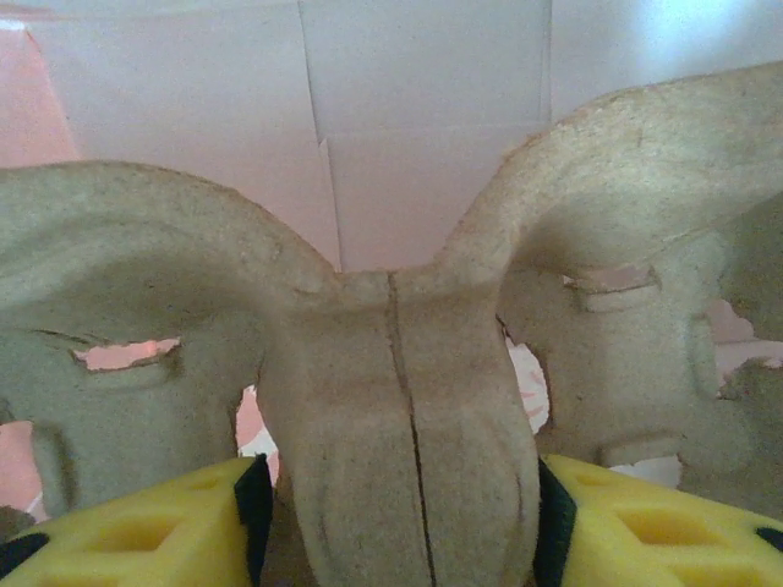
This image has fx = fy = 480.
tool tip to the pulp carrier seen at (403, 367): 3.6 cm.
